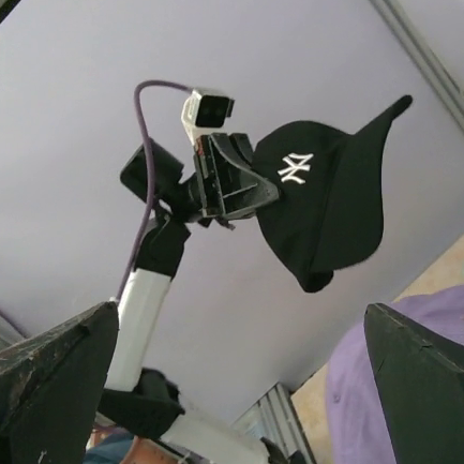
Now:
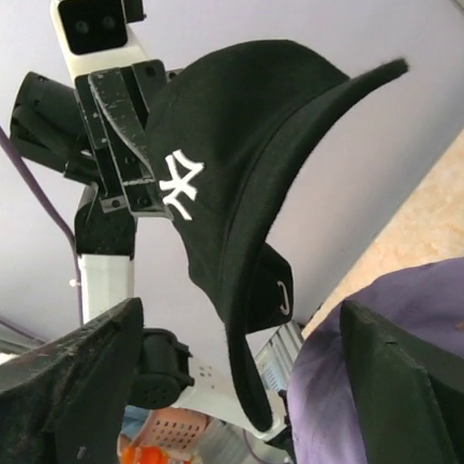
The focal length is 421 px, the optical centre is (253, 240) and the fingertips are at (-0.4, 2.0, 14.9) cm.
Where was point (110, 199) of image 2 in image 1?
[208, 209]
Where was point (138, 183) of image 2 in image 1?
[238, 193]
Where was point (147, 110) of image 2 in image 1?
[243, 155]
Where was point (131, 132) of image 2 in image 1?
[238, 162]
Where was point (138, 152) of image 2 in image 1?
[247, 169]
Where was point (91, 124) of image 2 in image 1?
[206, 161]
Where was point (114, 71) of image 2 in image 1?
[224, 134]
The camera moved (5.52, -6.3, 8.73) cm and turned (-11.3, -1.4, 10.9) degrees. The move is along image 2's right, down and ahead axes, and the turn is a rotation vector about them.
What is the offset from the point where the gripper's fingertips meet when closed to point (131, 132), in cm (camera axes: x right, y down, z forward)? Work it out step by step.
Same point in image 1: (238, 162)
Lens distortion: small
With the camera's turn undone = (238, 162) rotated by (11.3, 1.4, -10.9) degrees = (224, 76)
Shift in x = 224 − 131 = 93 px
Pixels from centre = 224 − 253 = -29 px
Depth = (focal length × move right − pixels from centre × move ahead) ÷ shift = (421 × 5.52 − (-29) × 8.73) ÷ 93 = (2323.92 − (-253.17)) ÷ 93 = 2577.09 ÷ 93 = 27.7 cm
Right of the camera = (x − centre x) × depth ÷ focal length = (131 − 253) × 27.7 ÷ 421 = -8.0 cm
Down from the camera = (y − centre y) × depth ÷ focal length = (132 − 240) × 27.7 ÷ 421 = -7.1 cm
From the fingertips = (right, down, depth) − fingertips = (-8.0, -7.1, 27.7) − (-0.4, 2.0, 14.9) = (-7.6, -9.1, 12.8) cm
Would closing now pinch that exact spot? no
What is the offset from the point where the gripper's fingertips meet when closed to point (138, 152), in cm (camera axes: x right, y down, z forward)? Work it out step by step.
Same point in image 1: (247, 169)
Lens distortion: small
With the camera's turn undone = (247, 169) rotated by (11.3, 1.4, -10.9) degrees = (235, 82)
Shift in x = 235 − 138 = 97 px
Pixels from centre = 235 − 253 = -18 px
Depth = (focal length × move right − pixels from centre × move ahead) ÷ shift = (421 × 5.52 − (-18) × 8.73) ÷ 97 = (2323.92 − (-157.14)) ÷ 97 = 2481.06 ÷ 97 = 25.6 cm
Right of the camera = (x − centre x) × depth ÷ focal length = (138 − 253) × 25.6 ÷ 421 = -7.0 cm
Down from the camera = (y − centre y) × depth ÷ focal length = (152 − 240) × 25.6 ÷ 421 = -5.4 cm
From the fingertips = (right, down, depth) − fingertips = (-7.0, -5.4, 25.6) − (-0.4, 2.0, 14.9) = (-6.6, -7.4, 10.7) cm
Would closing now pinch that exact spot? no
